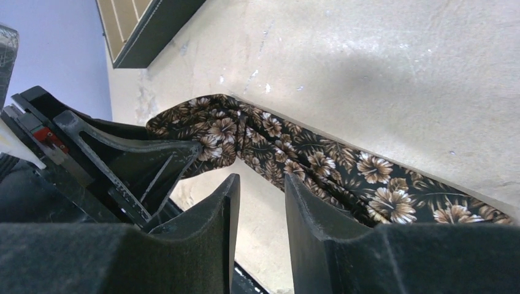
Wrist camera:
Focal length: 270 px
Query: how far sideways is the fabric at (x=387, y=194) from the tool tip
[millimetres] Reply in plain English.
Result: Measured sideways from the fingers, the position of the fabric at (x=387, y=194) is 84 millimetres right.
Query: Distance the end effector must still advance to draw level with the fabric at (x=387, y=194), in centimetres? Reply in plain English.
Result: The fabric at (x=387, y=194) lies ahead of the gripper tips, along the gripper axis, by 0.7 centimetres.
